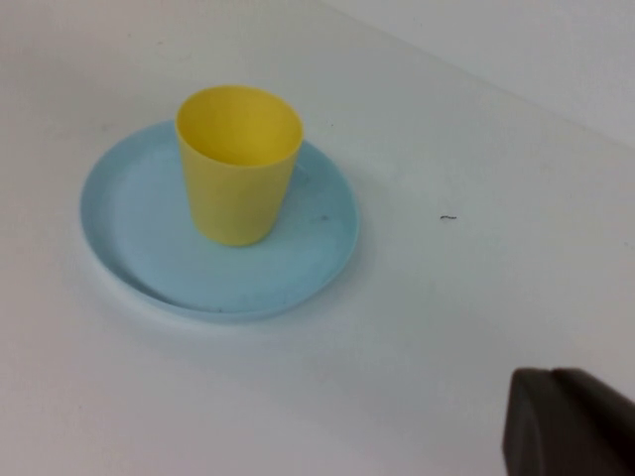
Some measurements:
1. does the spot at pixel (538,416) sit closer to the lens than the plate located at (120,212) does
Yes
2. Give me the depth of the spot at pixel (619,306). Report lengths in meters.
0.432 m
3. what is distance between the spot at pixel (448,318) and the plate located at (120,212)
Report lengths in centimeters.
23.4 cm
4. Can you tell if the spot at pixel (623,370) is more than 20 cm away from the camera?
Yes
